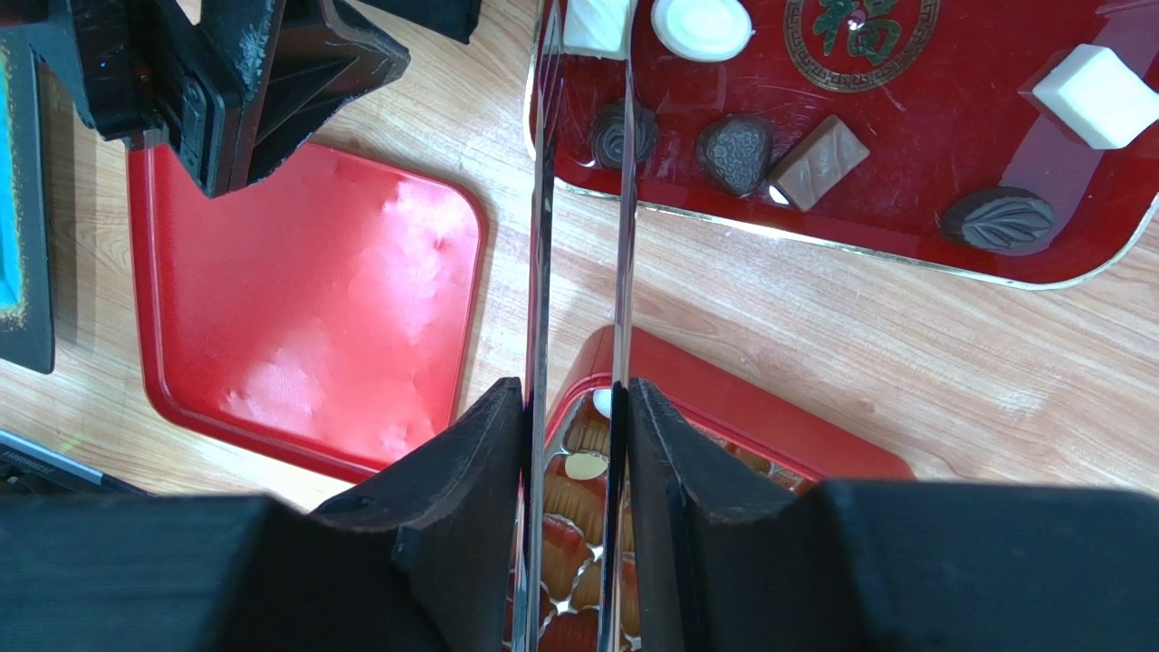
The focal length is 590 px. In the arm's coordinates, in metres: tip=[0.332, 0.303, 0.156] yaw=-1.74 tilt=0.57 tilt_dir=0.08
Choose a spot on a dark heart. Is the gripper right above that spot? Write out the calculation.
Dark heart: pixel (734, 146)
Where the gripper would land: (617, 266)
Gap right in the image ≈ 0.047 m
Gap up in the image ≈ 0.056 m
Image right, in the arm's axes = (cos(yaw), sin(yaw)) = (cos(-1.74), sin(-1.74)) = (-0.168, -0.986)
Image up, in the arm's axes = (-sin(yaw), cos(yaw)) = (0.986, -0.168)
Move = gap right × image right + gap up × image up = 0.047 × (-0.168, -0.986) + 0.056 × (0.986, -0.168) = (0.047, -0.056) m
Goal = tip + move = (0.332, 0.303) + (0.047, -0.056) = (0.379, 0.247) m
Distance to move = √(0.047² + (-0.056)²) = 0.073 m
Lined up (within 0.02 m)? 0.073 ≥ 0.02, so no
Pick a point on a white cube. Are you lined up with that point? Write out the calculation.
White cube: pixel (1092, 91)
Where the gripper would land: (617, 266)
Gap right in the image ≈ 0.170 m
Gap up in the image ≈ 0.074 m
Image right, in the arm's axes = (cos(yaw), sin(yaw)) = (cos(-1.74), sin(-1.74)) = (-0.168, -0.986)
Image up, in the arm's axes = (-sin(yaw), cos(yaw)) = (0.986, -0.168)
Move = gap right × image right + gap up × image up = 0.170 × (-0.168, -0.986) + 0.074 × (0.986, -0.168) = (0.044, -0.180) m
Goal = tip + move = (0.332, 0.303) + (0.044, -0.180) = (0.376, 0.123) m
Distance to move = √(0.044² + (-0.180)²) = 0.185 m
Lined up (within 0.02 m)? 0.185 ≥ 0.02, so no
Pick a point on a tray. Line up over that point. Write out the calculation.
Tray: pixel (308, 277)
Where the gripper would land: (617, 266)
Gap right in the image ≈ -0.163 m
Gap up in the image ≈ -0.011 m
Image right, in the arm's axes = (cos(yaw), sin(yaw)) = (cos(-1.74), sin(-1.74)) = (-0.168, -0.986)
Image up, in the arm's axes = (-sin(yaw), cos(yaw)) = (0.986, -0.168)
Move = gap right × image right + gap up × image up = -0.163 × (-0.168, -0.986) + (-0.011) × (0.986, -0.168) = (0.017, 0.163) m
Goal = tip + move = (0.332, 0.303) + (0.017, 0.163) = (0.349, 0.466) m
Distance to move = √(0.017² + 0.163²) = 0.164 m
Lined up before the move (within 0.02 m)? 0.164 ≥ 0.02, so no
